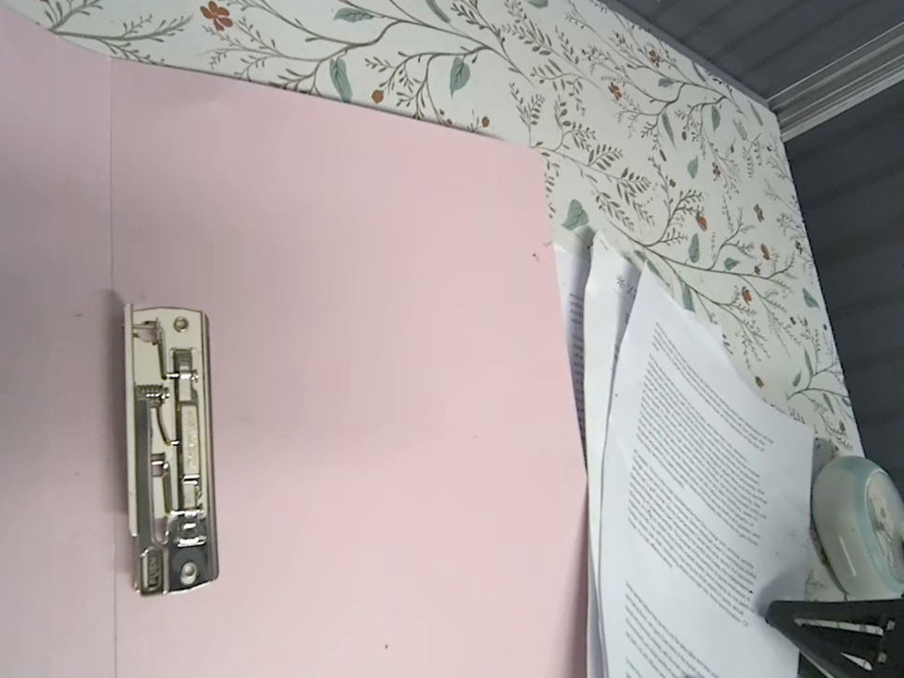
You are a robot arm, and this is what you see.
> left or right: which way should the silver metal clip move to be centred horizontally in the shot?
right
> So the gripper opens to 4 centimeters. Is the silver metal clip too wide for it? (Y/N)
N
